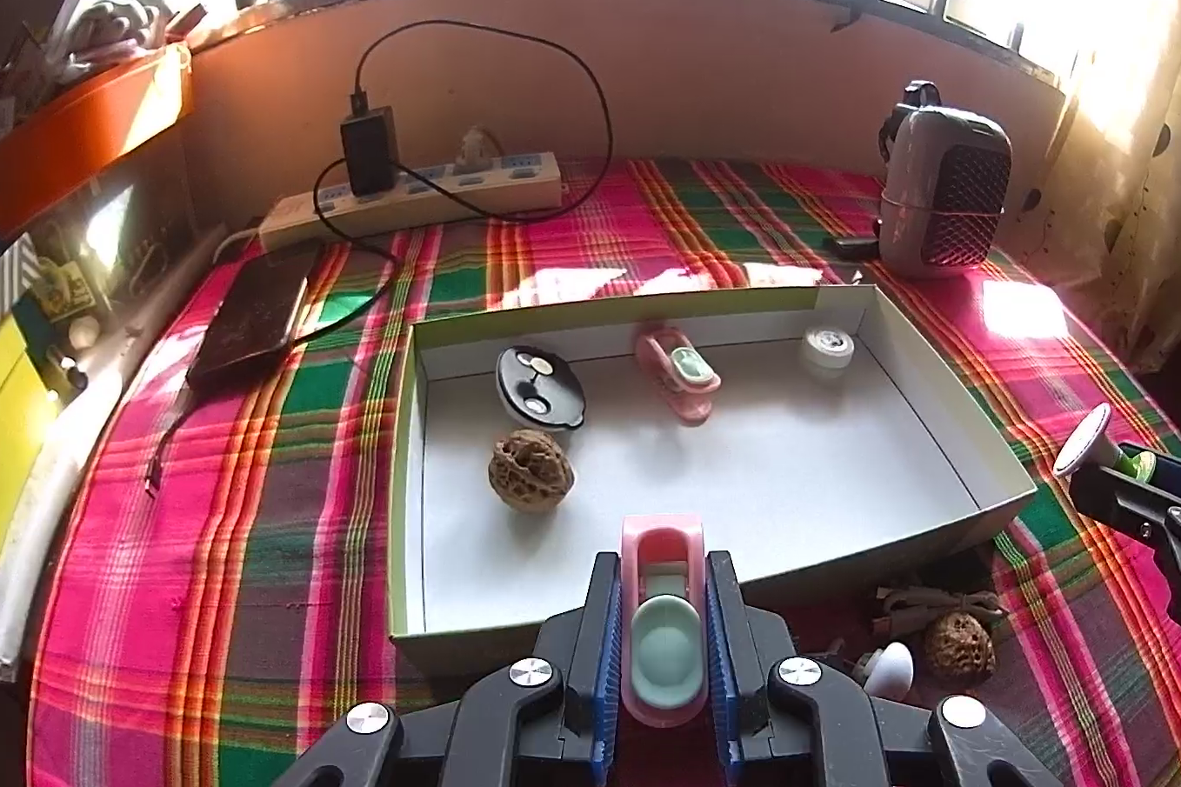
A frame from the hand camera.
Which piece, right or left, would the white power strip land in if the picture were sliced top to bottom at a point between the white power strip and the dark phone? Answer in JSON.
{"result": "right"}
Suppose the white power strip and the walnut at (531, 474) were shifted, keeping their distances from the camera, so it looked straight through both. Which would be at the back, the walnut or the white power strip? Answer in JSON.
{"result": "the white power strip"}
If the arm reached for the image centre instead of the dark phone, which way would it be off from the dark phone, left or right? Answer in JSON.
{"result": "right"}
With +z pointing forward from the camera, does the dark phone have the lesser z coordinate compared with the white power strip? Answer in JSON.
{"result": "yes"}
